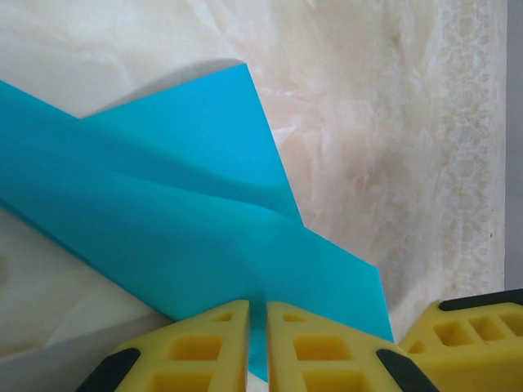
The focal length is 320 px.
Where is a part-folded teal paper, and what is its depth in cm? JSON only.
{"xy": [164, 188], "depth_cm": 7.8}
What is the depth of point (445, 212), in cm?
25.3
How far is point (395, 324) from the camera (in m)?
0.188
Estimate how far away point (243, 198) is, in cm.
9.7
